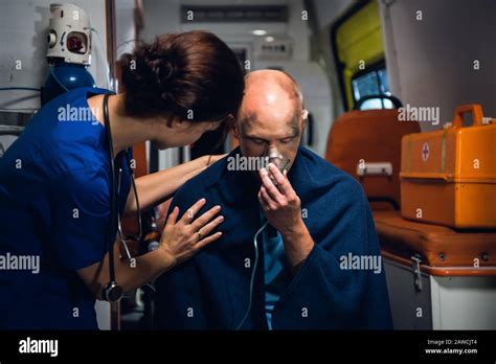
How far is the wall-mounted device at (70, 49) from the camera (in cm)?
140.0
